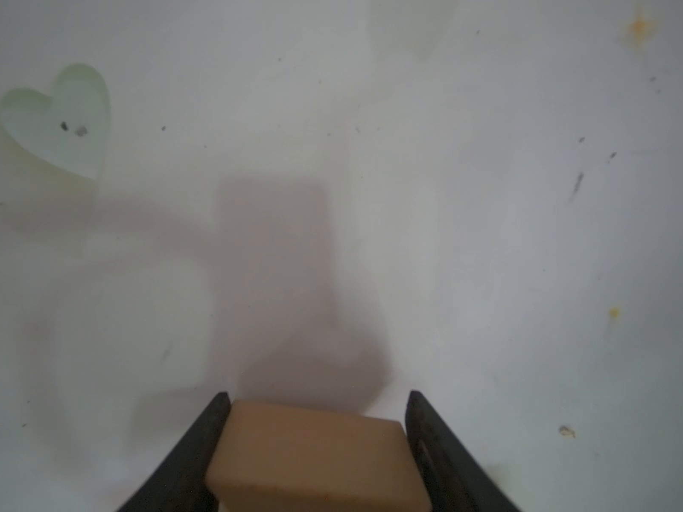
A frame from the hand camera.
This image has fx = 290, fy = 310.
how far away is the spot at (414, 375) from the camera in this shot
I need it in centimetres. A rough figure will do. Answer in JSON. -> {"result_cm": 11}
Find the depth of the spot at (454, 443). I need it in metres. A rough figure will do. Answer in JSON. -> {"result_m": 0.07}
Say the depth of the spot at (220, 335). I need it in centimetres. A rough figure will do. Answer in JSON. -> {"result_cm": 10}
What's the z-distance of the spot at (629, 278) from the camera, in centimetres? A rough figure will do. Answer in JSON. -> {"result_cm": 13}
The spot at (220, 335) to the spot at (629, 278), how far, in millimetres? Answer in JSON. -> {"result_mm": 164}
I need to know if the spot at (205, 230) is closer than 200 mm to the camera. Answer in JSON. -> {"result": true}
